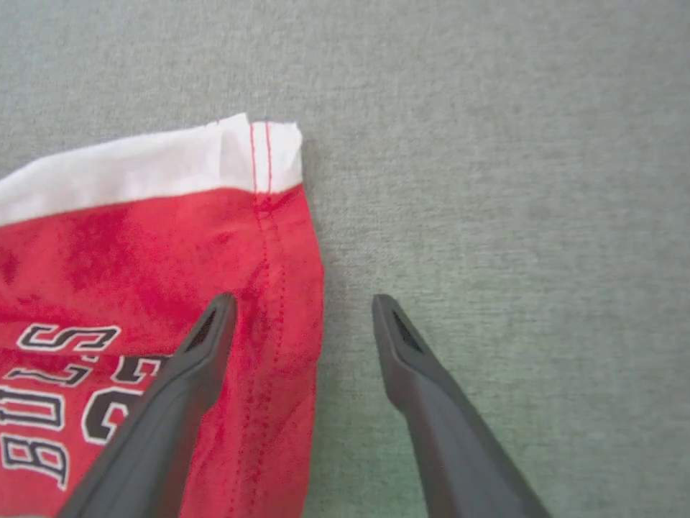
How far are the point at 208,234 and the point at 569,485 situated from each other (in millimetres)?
135

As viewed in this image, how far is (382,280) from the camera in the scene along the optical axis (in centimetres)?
12.0

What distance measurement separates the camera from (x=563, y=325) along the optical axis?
0.114 meters

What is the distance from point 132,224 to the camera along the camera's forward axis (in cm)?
11.8

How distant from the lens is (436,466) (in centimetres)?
6.4

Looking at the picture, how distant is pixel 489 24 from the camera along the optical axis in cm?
14.9

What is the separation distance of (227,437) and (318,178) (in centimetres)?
9.2

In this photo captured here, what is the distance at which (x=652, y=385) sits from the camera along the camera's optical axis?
108mm

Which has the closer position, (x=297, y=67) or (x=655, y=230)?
(x=655, y=230)

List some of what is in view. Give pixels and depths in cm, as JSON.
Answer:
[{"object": "stitched hem", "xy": [277, 288], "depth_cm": 11.3}]

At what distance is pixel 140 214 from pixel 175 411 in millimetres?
80

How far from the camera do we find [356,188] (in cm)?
12.9

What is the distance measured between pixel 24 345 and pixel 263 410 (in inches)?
3.34

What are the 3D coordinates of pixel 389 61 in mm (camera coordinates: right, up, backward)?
(17, 77, -146)

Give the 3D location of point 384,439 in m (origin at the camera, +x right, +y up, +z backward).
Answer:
(0.012, -0.057, -0.109)

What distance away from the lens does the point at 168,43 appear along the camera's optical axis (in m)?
0.158

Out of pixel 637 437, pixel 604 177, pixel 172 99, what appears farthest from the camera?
pixel 172 99

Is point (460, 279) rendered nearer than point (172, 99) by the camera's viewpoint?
Yes
